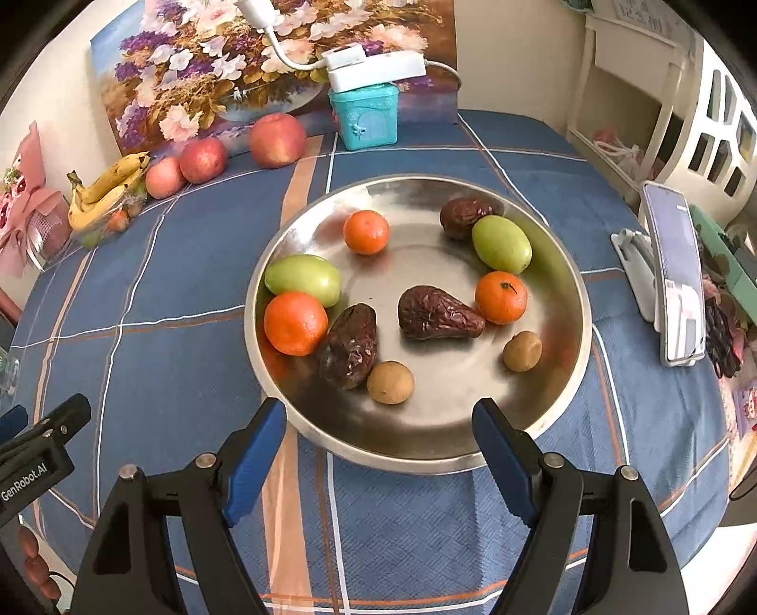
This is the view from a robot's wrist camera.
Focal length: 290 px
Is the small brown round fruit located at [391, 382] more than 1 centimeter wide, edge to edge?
Yes
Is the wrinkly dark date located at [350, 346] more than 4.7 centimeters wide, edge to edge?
No
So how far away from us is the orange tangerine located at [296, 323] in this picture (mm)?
I'd say 159 millimeters.
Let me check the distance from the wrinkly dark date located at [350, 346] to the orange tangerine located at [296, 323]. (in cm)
Somewhere around 3.4 centimeters.
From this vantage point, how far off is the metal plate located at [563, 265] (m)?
Depth: 0.176 meters.
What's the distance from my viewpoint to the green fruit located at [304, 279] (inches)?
Roughly 7.1 inches.
